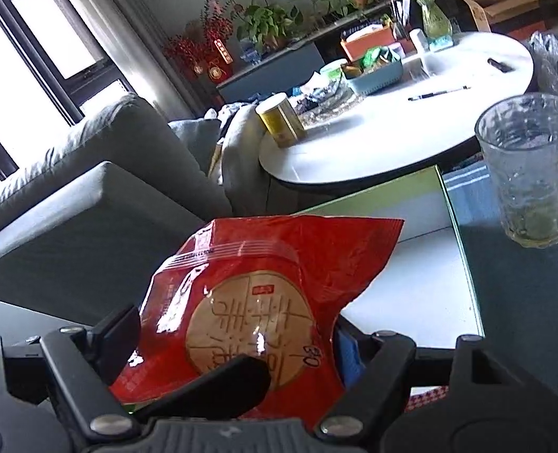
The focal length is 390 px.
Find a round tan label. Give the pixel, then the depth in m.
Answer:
[249, 326], 0.127 m

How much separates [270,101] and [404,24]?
542 millimetres

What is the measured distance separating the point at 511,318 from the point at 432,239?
0.12 metres

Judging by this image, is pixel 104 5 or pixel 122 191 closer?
pixel 122 191

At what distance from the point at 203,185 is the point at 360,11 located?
1.83m

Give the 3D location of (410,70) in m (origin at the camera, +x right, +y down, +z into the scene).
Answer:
(0.364, -0.413, 0.959)

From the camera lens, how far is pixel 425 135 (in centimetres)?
68.1

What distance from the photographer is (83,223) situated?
0.55 m

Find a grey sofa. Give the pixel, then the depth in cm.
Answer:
[96, 205], 51.7 cm

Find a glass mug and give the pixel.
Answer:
[534, 168]

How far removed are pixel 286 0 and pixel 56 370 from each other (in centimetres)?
253.6

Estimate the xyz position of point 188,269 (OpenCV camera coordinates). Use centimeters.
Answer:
(-3.5, 1.7, 14.9)

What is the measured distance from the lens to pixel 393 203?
1.118 ft

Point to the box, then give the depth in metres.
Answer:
[407, 252], 0.349 metres

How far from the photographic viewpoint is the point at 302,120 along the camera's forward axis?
1015 millimetres

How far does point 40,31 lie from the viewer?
1.67m

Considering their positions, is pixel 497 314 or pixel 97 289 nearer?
pixel 497 314

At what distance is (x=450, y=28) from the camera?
3.236ft

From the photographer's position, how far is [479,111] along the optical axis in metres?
0.65

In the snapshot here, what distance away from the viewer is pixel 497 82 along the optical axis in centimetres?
68.9

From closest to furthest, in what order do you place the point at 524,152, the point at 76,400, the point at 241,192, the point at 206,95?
the point at 76,400, the point at 524,152, the point at 241,192, the point at 206,95
